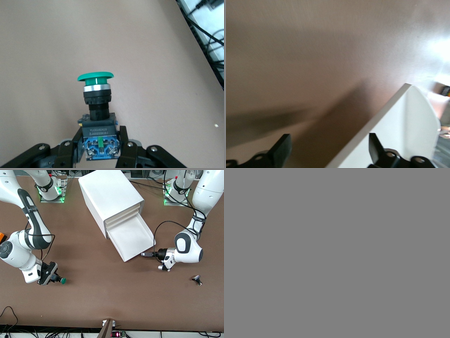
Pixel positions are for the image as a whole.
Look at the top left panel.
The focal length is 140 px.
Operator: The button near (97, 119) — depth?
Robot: 0.13 metres.
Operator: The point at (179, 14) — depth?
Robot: 0.33 metres.
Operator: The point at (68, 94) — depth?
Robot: 0.29 metres.
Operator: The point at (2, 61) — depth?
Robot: 0.30 metres.
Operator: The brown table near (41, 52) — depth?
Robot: 0.30 metres.
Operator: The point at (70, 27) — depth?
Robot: 0.32 metres.
